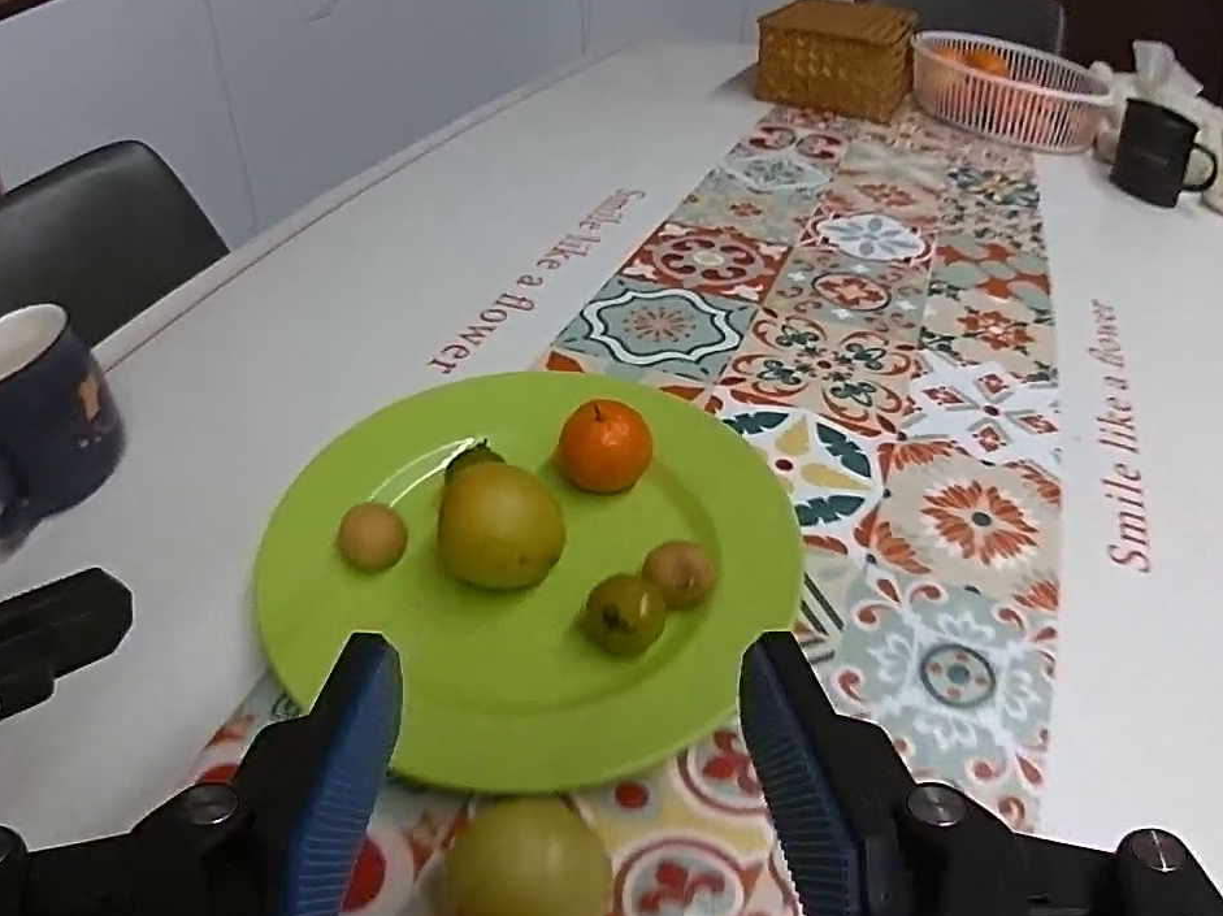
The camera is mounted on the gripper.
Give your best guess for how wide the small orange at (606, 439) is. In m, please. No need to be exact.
0.04 m
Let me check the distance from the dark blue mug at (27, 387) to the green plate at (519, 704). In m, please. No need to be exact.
0.28 m
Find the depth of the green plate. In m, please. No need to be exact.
0.27 m
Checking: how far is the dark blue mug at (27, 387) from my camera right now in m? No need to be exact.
0.32 m
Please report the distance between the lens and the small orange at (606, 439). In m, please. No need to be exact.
0.34 m
